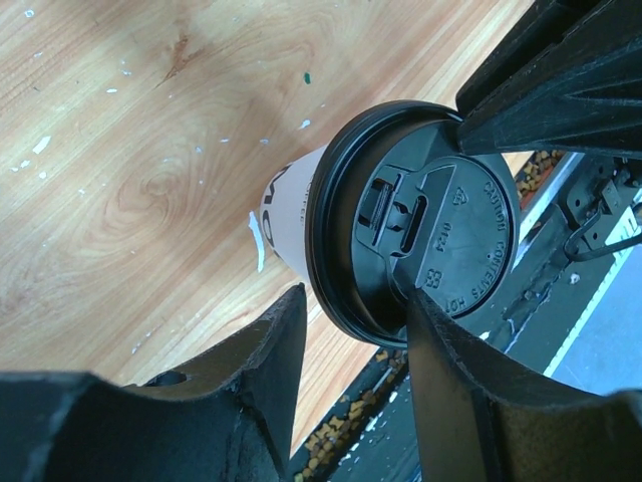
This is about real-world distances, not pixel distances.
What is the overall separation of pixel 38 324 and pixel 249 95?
0.490ft

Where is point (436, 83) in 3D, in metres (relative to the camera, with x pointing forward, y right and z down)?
(0.282, 0.077, -0.104)

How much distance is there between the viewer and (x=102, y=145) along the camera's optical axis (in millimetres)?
211

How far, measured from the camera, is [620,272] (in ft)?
1.28

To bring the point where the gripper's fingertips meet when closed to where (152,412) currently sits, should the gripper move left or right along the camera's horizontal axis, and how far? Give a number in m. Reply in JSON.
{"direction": "left", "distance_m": 0.028}

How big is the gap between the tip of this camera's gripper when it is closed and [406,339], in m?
0.02

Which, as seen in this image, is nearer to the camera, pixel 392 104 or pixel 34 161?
pixel 392 104

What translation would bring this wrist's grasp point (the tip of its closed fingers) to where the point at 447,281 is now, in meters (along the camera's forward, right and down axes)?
(0.006, 0.034, -0.004)

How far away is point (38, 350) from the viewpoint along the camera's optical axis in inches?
8.27

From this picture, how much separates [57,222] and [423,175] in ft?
0.55

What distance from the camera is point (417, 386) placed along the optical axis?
0.370ft

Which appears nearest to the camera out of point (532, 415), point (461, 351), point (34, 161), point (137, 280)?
point (532, 415)

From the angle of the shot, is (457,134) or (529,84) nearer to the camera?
(529,84)

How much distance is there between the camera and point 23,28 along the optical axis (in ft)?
0.64

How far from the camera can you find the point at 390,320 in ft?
0.47

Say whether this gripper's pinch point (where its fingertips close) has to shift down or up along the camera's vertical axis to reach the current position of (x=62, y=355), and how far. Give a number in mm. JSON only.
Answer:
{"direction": "down", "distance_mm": 36}

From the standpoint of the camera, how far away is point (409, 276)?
0.15 meters

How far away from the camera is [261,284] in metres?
0.25

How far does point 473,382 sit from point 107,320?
0.649ft

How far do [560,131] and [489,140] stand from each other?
0.81 inches

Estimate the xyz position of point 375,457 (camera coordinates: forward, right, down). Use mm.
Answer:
(297, 38, 151)

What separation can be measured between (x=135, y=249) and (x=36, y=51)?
94mm

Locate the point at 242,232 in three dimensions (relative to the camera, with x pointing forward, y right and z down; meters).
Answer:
(0.242, -0.042, -0.005)

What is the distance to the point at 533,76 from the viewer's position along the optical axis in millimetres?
110

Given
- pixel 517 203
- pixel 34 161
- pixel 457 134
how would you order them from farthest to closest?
pixel 34 161
pixel 517 203
pixel 457 134

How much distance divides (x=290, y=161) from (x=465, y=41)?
0.500 ft

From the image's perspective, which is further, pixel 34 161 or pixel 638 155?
pixel 34 161
